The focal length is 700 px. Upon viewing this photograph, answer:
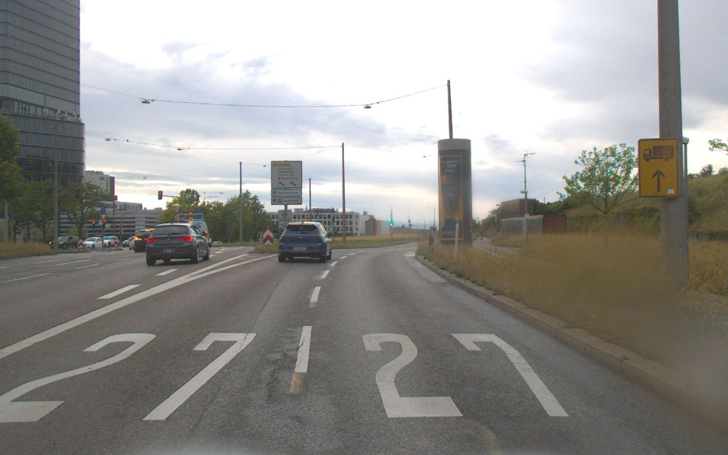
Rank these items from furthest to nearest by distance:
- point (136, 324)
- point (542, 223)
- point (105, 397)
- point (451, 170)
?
point (542, 223) > point (451, 170) > point (136, 324) > point (105, 397)

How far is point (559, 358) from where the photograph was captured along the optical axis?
7982 millimetres

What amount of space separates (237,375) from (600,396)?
3465 millimetres

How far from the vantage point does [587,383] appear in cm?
682

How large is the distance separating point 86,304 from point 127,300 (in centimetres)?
79

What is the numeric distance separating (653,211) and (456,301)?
161 feet

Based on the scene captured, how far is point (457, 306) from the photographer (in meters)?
12.7

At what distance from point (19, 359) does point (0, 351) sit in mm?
729

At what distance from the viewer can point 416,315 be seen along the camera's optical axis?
1155 cm

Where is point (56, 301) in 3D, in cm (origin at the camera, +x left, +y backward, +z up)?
(604, -1398, -139)

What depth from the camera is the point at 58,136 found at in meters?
69.6

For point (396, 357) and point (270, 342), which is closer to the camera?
point (396, 357)

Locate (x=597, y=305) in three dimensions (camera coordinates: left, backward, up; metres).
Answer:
(-3.47, -10.37, -1.10)

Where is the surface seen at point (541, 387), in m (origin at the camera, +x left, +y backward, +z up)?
(-1.67, -6.58, -1.43)

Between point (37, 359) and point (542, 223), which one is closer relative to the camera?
point (37, 359)

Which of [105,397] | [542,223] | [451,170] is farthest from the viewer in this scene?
[542,223]

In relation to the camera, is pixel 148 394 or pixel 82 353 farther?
pixel 82 353

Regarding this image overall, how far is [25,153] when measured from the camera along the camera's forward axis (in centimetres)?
4637

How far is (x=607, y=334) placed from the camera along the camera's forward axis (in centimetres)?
860

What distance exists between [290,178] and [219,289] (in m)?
32.4

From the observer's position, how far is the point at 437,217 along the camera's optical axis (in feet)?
93.3

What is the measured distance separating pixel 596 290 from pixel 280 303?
5.74 metres

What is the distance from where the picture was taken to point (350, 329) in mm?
9855
